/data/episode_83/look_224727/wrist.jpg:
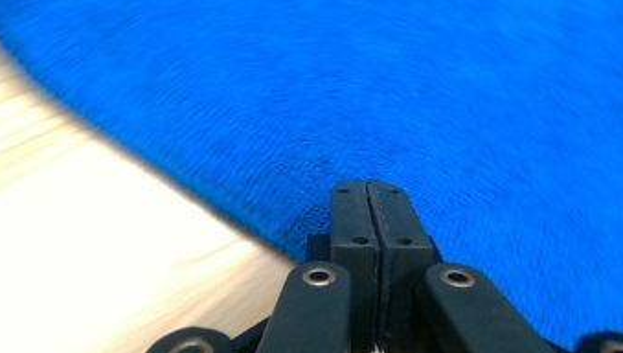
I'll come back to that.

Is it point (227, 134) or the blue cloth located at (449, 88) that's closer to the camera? point (227, 134)
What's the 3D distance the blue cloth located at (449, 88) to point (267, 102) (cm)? 8.3
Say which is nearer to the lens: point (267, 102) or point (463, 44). point (267, 102)
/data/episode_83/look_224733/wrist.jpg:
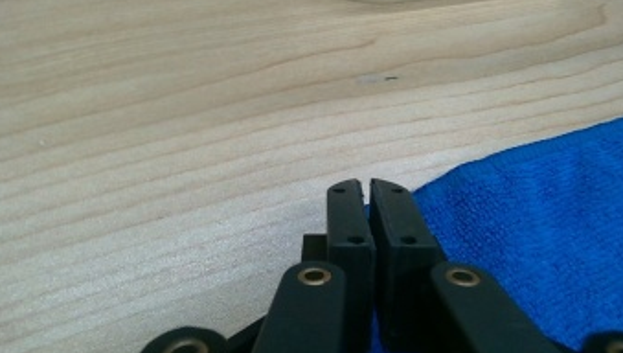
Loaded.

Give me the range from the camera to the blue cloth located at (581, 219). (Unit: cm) 13.8
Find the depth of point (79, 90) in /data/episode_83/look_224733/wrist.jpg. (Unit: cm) 14.3
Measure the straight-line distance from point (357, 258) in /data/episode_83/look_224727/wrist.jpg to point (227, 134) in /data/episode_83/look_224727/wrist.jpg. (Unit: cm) 8.6
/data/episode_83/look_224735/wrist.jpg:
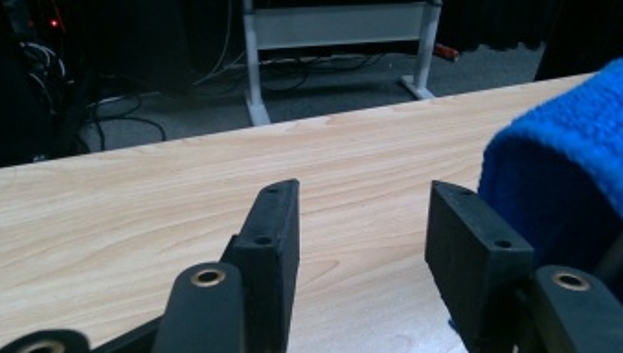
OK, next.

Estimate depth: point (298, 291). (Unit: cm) 23.1
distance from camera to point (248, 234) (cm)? 7.9
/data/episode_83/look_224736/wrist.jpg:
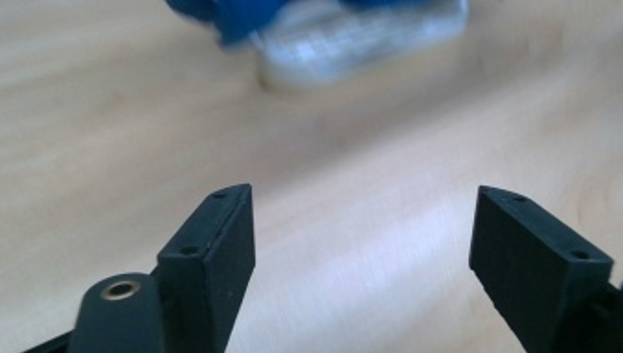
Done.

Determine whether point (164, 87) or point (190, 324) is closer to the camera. point (190, 324)
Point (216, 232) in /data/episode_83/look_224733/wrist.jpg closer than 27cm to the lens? Yep.
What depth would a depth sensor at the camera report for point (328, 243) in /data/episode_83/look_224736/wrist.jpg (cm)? 17.5
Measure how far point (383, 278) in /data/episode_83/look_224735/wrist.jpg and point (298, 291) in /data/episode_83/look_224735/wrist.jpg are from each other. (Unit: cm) 5.2
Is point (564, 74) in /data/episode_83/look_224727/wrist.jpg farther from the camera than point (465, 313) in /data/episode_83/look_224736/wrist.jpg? Yep.
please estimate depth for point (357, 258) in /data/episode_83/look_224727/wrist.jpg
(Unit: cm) 7.8
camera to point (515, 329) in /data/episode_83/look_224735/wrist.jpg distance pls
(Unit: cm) 7.4
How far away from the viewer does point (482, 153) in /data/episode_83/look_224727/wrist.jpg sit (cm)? 16.9
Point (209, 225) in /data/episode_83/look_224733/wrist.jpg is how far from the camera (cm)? 12.2
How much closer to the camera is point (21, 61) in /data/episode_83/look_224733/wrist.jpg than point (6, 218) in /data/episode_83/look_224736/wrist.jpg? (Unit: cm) 3.5
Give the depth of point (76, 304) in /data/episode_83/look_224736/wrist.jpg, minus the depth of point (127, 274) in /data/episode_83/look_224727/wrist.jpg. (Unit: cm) 2.6
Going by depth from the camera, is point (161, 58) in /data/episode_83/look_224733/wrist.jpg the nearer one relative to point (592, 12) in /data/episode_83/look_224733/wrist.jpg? Yep.
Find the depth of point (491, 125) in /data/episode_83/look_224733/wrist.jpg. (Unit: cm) 15.7
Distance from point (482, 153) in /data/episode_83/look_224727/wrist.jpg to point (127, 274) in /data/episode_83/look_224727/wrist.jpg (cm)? 14.5
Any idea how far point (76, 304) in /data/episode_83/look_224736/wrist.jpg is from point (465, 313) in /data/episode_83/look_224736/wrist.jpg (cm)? 15.2
